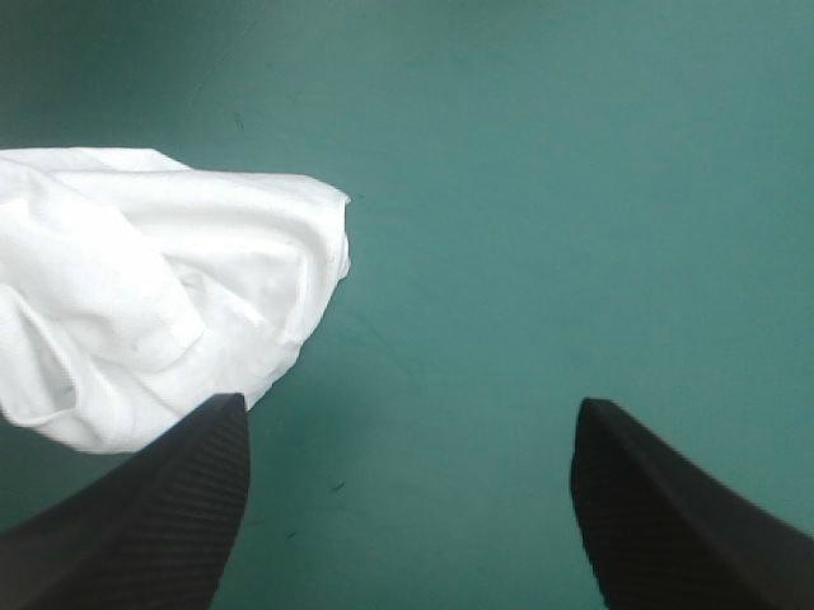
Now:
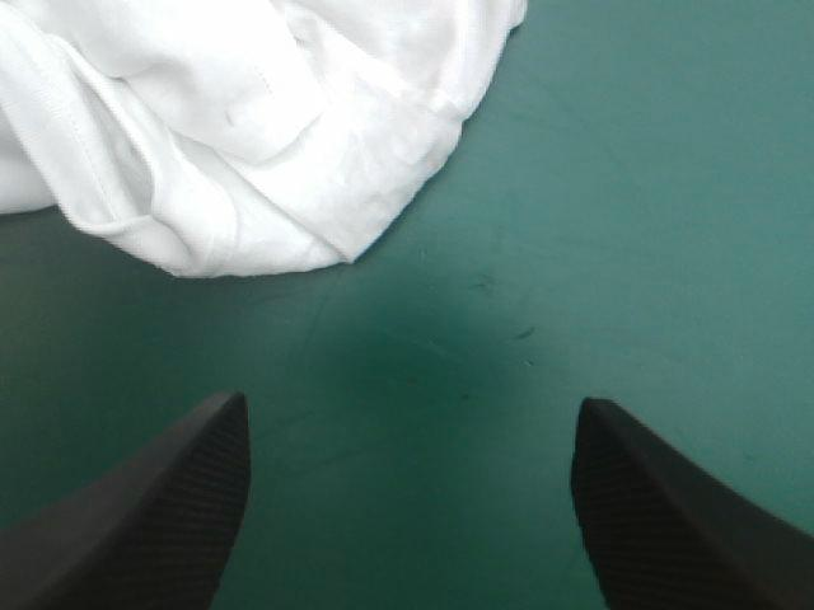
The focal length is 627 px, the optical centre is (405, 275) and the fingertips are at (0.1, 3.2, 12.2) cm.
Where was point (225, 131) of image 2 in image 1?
[131, 355]
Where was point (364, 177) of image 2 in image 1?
[229, 383]
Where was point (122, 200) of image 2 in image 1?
[46, 400]
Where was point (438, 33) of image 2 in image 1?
[285, 292]
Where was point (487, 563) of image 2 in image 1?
out of view
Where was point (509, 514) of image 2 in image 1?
out of view
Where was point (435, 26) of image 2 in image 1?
[284, 287]
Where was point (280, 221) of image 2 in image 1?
[166, 414]
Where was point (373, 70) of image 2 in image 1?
[241, 307]
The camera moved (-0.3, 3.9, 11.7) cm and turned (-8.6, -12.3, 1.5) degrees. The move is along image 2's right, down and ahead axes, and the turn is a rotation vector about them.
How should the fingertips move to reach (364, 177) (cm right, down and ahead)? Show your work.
Same point in image 1: (229, 383)
Lens distortion: small
Without the rotation = (229, 383) rotated by (8.6, 12.3, -1.5) degrees = (371, 288)
Disparity in y = 288 - 177 = 111 px
Pixels from centre = 288 - 275 = 13 px
Depth = (focal length * move down - pixels from centre * move ahead) / disparity = (627 * 3.9 - 13 * 11.7) / 111 = (2445.3 - 152.1) / 111 = 2293.2 / 111 = 20.7 cm
Right of the camera = (x - centre x) * depth / focal length = (364 - 405) * 20.7 / 627 = -1.4 cm
Down from the camera = (y - centre y) * depth / focal length = (177 - 275) * 20.7 / 627 = -3.2 cm
Offset = (right, down, depth) - fingertips = (-1.4, -3.2, 20.7) - (0.1, 3.2, 12.2) = (-1.5, -6.4, 8.5) cm
Between the fingers? no
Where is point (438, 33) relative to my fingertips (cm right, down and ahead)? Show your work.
Same point in image 1: (285, 292)
Lens distortion: small
Without the rotation = (285, 292) rotated by (8.6, 12.3, -1.5) degrees = (420, 199)
Disparity in y = 199 - 33 = 166 px
Pixels from centre = 199 - 275 = -76 px
Depth = (focal length * move down - pixels from centre * move ahead) / disparity = (627 * 3.9 - (-76) * 11.7) / 166 = (2445.3 - (-889.2)) / 166 = 3334.5 / 166 = 20.1 cm
Right of the camera = (x - centre x) * depth / focal length = (438 - 405) * 20.1 / 627 = 1.1 cm
Down from the camera = (y - centre y) * depth / focal length = (33 - 275) * 20.1 / 627 = -7.8 cm
Offset = (right, down, depth) - fingertips = (1.1, -7.8, 20.1) - (0.1, 3.2, 12.2) = (1.0, -11.0, 7.9) cm
Between the fingers? no
